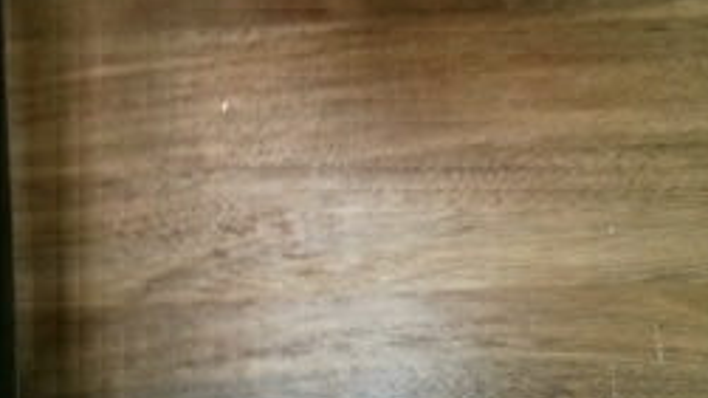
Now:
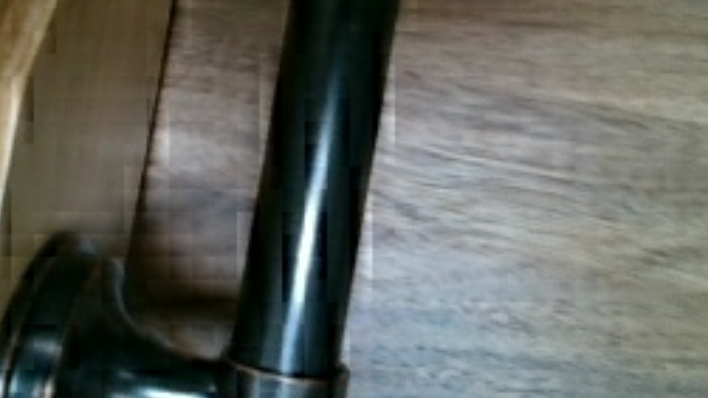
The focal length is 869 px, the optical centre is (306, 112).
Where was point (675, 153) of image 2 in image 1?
[153, 197]
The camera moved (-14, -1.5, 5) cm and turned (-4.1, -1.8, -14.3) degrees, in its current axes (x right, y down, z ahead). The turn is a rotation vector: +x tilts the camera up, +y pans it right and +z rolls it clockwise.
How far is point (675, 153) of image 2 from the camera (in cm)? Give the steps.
Same point in image 1: (153, 197)
Lens distortion: small
Corrected for the turn = (153, 197) rotated by (4.1, 1.8, 14.3) degrees = (173, 98)
Disparity in x = 173 − 675 = -502 px
Pixels from centre = 173 − 306 = -133 px
Depth = (focal length × move right − pixels from centre × move ahead) ÷ disparity = (869 × (-14) − (-133) × 5) ÷ (-502) = (-12166 − (-665)) ÷ (-502) = -11501 ÷ (-502) = 22.9 cm
